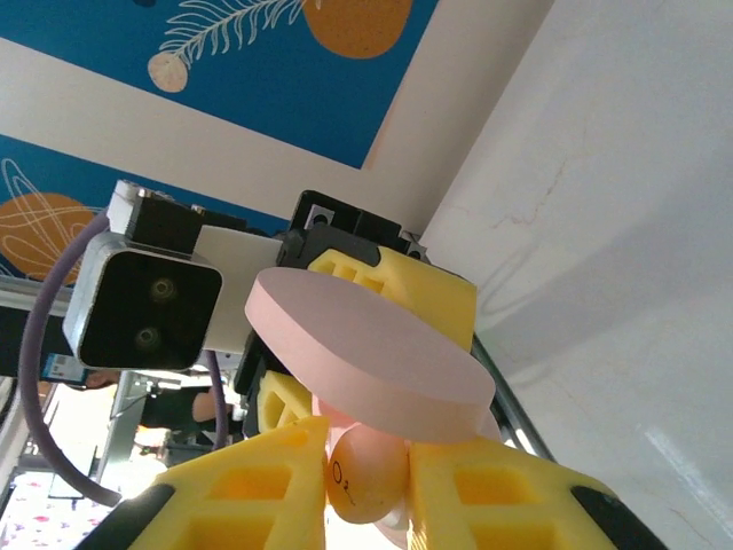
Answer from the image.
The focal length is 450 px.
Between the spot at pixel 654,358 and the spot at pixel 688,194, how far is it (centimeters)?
14.2
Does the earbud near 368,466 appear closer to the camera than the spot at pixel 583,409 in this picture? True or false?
True.
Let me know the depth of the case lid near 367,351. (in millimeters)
79
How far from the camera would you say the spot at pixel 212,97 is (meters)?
0.625
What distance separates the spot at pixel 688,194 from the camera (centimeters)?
37.8
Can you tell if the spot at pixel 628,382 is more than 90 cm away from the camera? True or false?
False.
